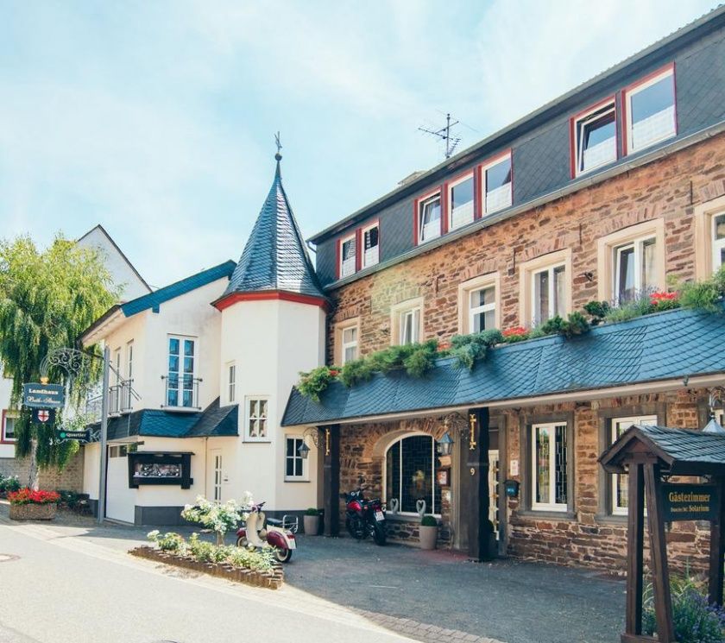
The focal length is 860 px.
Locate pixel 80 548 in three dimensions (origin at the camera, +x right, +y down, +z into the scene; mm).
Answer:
(-5189, 4180, 15797)

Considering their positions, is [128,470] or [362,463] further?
[128,470]

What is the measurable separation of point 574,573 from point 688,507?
18.8 ft

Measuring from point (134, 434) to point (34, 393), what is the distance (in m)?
2.79

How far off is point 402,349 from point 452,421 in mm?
1788

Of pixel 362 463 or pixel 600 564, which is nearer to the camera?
pixel 600 564

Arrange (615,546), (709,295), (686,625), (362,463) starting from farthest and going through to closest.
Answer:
(362,463) → (615,546) → (709,295) → (686,625)

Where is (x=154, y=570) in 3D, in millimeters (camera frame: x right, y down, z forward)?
(-3166, 3776, 13031)

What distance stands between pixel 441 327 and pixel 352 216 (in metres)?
4.84

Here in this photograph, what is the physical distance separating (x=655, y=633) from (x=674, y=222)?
279 inches

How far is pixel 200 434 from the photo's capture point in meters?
21.5

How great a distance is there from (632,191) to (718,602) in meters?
7.29

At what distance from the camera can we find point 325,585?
39.7ft

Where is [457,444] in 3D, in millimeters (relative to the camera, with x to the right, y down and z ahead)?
(1873, 2429, 17000)

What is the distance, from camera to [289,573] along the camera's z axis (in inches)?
518

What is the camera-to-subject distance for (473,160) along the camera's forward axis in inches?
691

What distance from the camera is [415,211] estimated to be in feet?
63.2

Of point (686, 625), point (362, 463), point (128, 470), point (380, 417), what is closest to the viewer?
point (686, 625)

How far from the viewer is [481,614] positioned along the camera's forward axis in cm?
996

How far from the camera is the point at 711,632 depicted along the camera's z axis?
7770mm

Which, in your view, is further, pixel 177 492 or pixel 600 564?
pixel 177 492

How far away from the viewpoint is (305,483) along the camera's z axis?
69.0ft

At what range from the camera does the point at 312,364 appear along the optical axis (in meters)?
21.7
